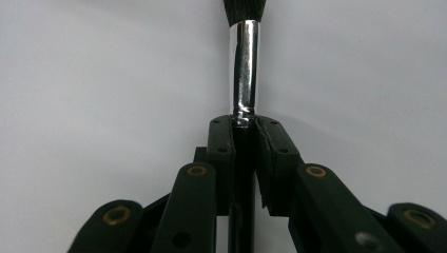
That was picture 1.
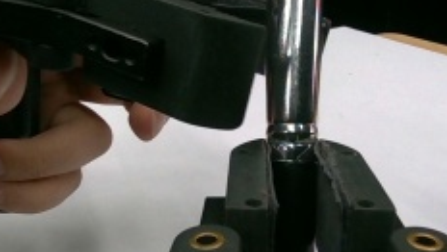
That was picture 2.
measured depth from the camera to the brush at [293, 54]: 8.7 centimeters
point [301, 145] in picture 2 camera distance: 8.6 centimeters
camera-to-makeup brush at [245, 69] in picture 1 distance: 8.6 centimeters
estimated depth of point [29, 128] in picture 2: 15.8 centimeters
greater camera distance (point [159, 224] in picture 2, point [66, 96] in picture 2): point [159, 224] in picture 2
